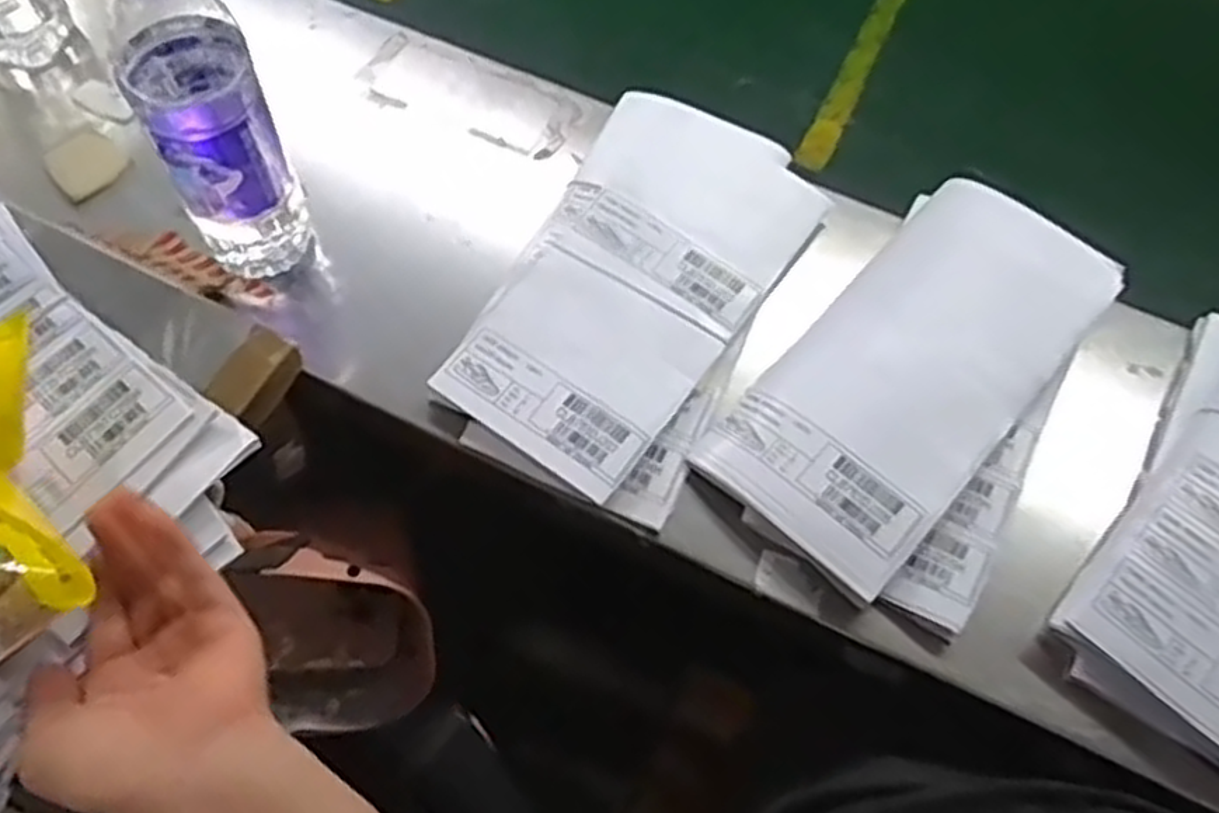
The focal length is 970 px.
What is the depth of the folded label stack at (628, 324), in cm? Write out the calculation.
Opposite edges: (746, 128), (526, 456)
True size: about 23.4 cm
Size in pixels = sqrt((746 - 526)^2 + (456 - 128)^2) = 395 px
Depth = focal length * true size / size in pixels = 970 * 23.4 / 395 = 57.5 cm
